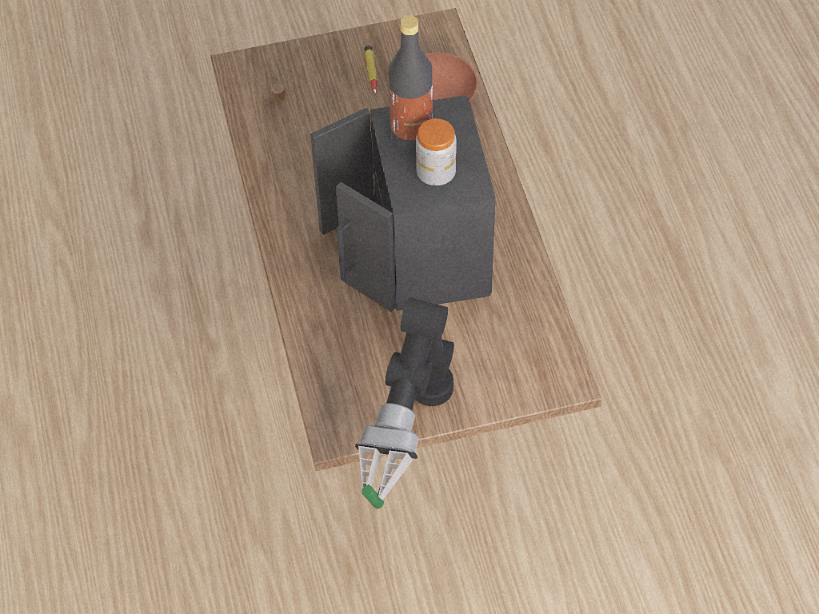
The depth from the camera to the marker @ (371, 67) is 3.66 m.
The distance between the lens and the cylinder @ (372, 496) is 2.92 m.
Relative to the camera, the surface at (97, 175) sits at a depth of 4.48 m.
